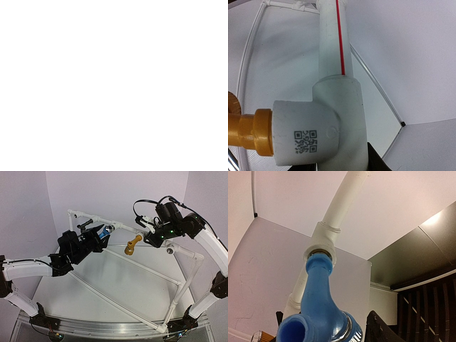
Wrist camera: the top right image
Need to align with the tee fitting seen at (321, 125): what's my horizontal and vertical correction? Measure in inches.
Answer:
0.4 inches to the left, 1.8 inches up.
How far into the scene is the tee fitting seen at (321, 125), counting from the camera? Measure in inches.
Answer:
2.2 inches.
